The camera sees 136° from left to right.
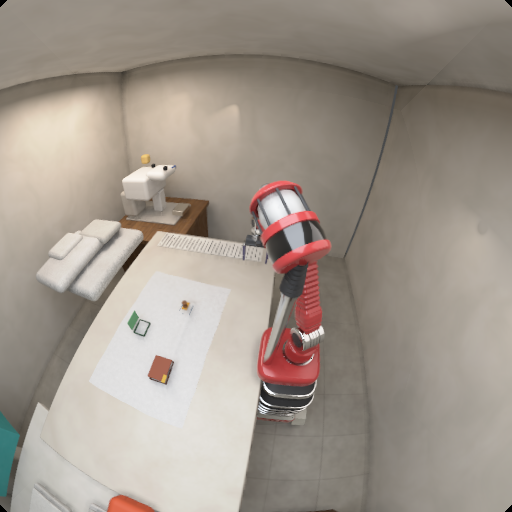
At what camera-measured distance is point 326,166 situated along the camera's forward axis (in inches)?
87.09

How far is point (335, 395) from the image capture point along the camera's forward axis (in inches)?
60.86

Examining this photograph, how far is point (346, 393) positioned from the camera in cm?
155.4

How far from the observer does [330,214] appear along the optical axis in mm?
2598

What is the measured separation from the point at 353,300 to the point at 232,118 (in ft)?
8.325

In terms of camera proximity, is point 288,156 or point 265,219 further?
point 288,156

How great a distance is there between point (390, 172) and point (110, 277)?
2.721 meters

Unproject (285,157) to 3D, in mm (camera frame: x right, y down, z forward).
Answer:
(331, -1105, 2225)

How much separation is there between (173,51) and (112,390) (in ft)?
8.719

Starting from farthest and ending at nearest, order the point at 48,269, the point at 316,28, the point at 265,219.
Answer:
the point at 48,269
the point at 316,28
the point at 265,219

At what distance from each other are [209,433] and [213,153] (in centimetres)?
257.4

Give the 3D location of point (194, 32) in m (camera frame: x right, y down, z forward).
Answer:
(-0.417, -1.517, 0.844)

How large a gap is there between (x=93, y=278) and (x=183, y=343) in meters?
0.845

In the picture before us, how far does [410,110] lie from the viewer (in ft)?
4.271

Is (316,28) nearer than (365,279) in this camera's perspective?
Yes

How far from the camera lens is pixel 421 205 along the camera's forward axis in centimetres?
129.6

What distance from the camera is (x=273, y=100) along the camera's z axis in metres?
1.823

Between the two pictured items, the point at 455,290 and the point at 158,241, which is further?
the point at 158,241

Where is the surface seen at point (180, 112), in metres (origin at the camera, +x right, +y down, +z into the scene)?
(-0.869, -1.651, 1.986)

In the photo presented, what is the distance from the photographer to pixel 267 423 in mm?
1357

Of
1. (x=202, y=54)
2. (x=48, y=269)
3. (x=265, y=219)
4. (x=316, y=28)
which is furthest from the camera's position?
(x=202, y=54)

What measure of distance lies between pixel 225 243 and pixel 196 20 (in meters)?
1.717

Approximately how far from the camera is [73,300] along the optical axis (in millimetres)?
1804
